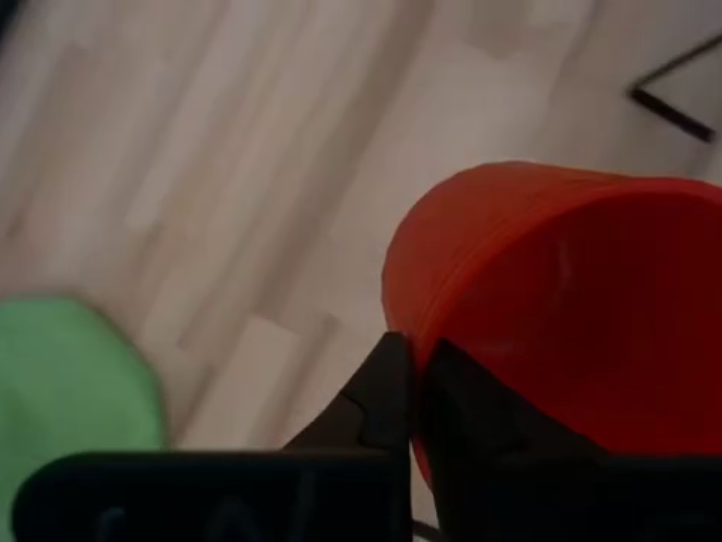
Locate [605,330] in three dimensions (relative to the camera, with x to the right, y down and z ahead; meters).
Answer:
(0.078, 0.019, 0.154)

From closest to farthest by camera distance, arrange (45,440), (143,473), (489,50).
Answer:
(143,473)
(45,440)
(489,50)

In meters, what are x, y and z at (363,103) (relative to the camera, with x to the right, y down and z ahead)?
(0.002, -0.131, 0.383)

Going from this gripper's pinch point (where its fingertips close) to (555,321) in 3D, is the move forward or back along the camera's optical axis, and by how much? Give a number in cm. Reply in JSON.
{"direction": "forward", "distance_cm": 5.7}

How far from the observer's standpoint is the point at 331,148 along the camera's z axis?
38.2cm

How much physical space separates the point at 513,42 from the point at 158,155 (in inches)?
11.61

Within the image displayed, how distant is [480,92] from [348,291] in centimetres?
19.2

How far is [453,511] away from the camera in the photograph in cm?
7.5

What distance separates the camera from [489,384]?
7.7cm

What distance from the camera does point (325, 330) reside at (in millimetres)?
384

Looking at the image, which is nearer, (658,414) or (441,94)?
(658,414)

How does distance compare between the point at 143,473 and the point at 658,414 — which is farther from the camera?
the point at 658,414

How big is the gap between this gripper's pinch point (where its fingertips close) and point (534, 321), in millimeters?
76

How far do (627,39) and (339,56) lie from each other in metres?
0.243

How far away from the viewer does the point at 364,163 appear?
1.260 feet

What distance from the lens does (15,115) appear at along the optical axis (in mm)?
363

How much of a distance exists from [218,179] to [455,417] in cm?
34.0

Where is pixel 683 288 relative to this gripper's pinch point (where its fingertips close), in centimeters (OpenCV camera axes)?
(7.5, -1.5, 2.1)

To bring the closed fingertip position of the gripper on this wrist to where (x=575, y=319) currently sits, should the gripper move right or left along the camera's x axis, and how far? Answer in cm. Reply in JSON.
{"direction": "right", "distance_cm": 6.0}

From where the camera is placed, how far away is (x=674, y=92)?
1.337 feet

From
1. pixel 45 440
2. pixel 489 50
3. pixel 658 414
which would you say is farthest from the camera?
pixel 489 50

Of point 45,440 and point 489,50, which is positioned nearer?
point 45,440

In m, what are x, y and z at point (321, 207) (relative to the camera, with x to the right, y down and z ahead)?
(-0.031, -0.050, 0.382)

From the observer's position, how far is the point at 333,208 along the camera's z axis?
15.07 inches

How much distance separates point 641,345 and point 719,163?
14.62 inches

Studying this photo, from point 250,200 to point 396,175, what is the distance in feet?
0.379

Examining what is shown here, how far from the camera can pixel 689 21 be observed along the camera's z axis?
40.7 centimetres
